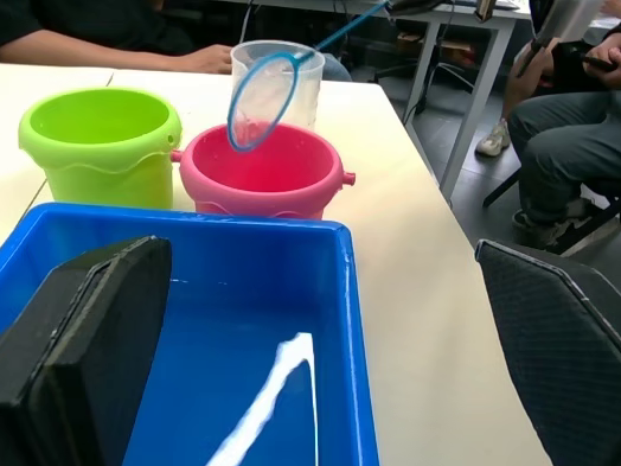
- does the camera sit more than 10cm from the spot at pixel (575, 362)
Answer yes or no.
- No
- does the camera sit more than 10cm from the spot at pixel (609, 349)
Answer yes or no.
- No
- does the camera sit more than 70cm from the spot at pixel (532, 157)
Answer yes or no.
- Yes
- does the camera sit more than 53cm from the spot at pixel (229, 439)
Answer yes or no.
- No
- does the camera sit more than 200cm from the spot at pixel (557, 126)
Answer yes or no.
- No
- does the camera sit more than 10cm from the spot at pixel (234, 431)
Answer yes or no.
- Yes
